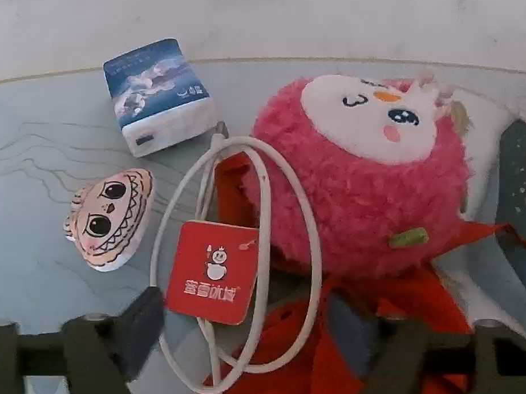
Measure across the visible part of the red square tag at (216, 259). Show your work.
Actual size ≈ 4.5 cm
Edge pixels: (203, 318), (225, 224)
Apparent size = √((225 - 203)² + (318 - 224)²) = 97 px
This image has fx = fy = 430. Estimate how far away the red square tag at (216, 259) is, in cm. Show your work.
Distance = focal length · actual size / apparent size = 430 · 4.5 / 97 = 19.9 cm
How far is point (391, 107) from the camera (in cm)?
16.4
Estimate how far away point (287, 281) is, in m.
0.199
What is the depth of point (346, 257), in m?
0.151
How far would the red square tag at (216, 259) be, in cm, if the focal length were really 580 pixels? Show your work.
Distance = focal length · actual size / apparent size = 580 · 4.5 / 97 = 26.9 cm
